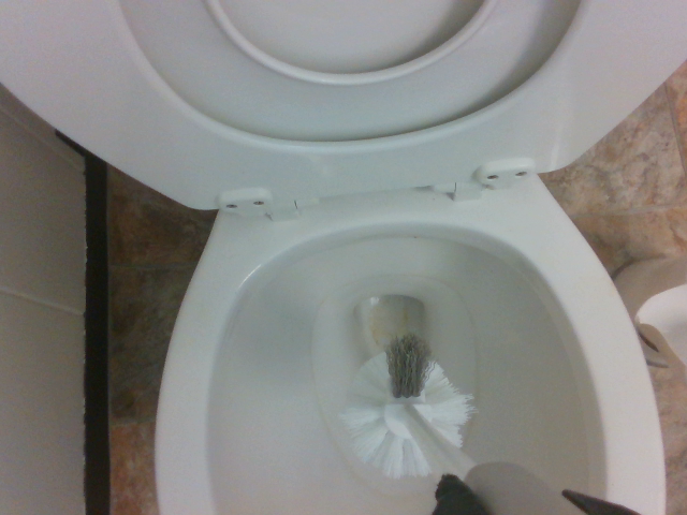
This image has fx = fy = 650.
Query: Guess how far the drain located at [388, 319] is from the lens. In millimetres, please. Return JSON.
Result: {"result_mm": 777}
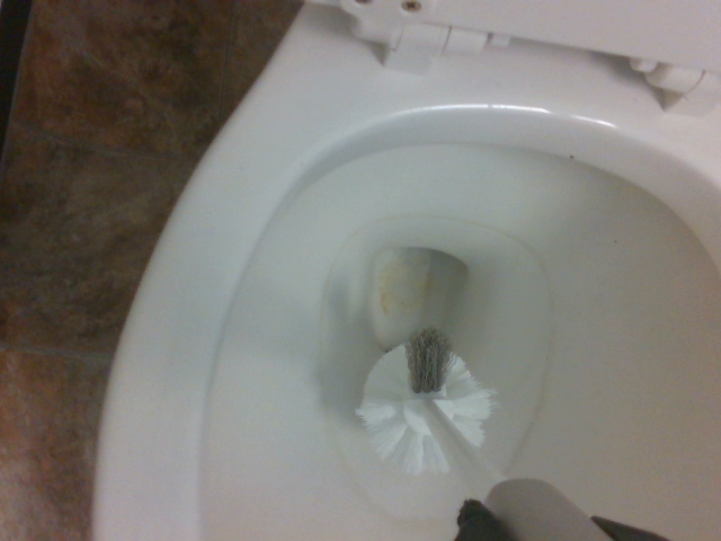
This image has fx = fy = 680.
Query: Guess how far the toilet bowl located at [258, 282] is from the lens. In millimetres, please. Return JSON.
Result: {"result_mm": 336}
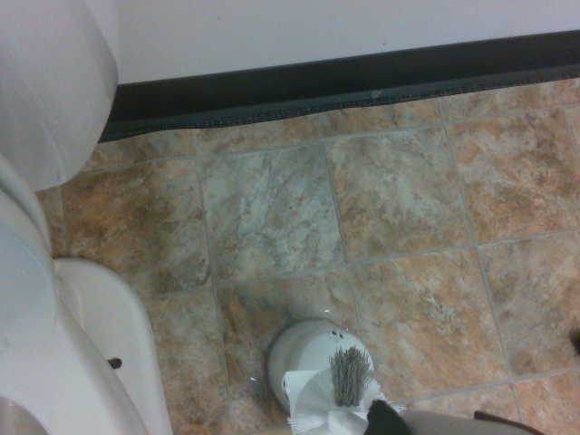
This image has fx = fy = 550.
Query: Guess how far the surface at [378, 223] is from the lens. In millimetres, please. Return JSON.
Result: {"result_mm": 835}
